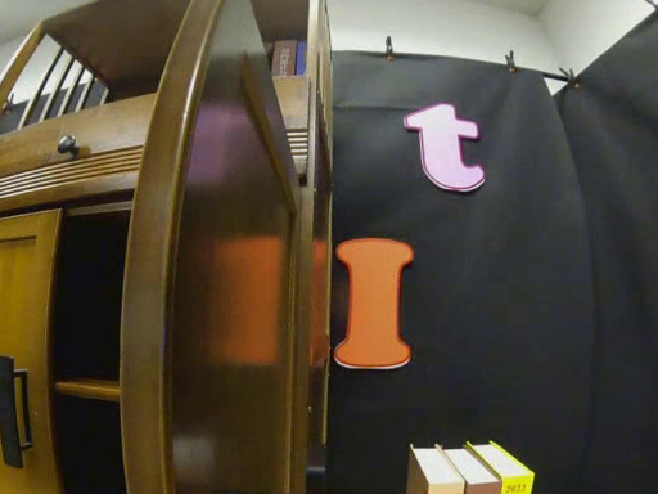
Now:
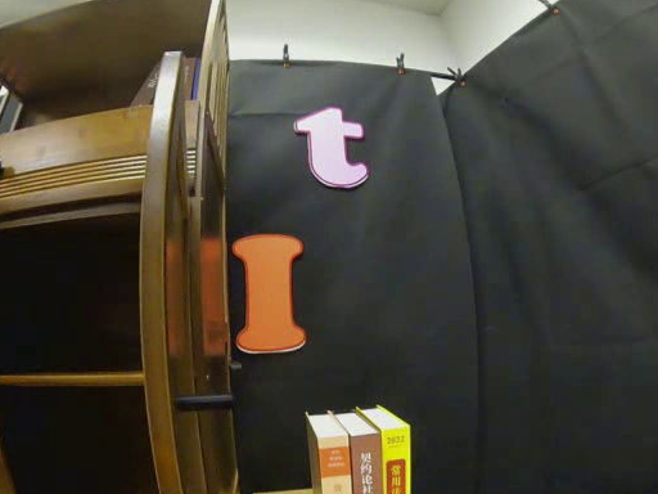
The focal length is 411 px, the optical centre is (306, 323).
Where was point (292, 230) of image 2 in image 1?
[402, 236]
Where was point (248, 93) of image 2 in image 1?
[352, 84]
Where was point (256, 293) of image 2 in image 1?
[360, 303]
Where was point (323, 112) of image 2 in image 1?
[434, 108]
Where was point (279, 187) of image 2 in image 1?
[388, 187]
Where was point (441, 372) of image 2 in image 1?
[552, 402]
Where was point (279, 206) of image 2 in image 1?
[388, 208]
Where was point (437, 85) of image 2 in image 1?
[550, 86]
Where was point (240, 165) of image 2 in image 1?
[346, 160]
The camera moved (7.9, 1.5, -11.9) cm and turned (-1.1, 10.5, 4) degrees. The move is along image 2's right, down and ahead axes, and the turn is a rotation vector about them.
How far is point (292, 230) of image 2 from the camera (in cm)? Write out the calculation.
In image 1: (402, 236)
Lens distortion: too large to triangulate
Depth ≈ 110.8 cm
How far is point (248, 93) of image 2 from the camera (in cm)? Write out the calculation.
In image 1: (352, 84)
Lens distortion: too large to triangulate
Depth ≈ 111.9 cm
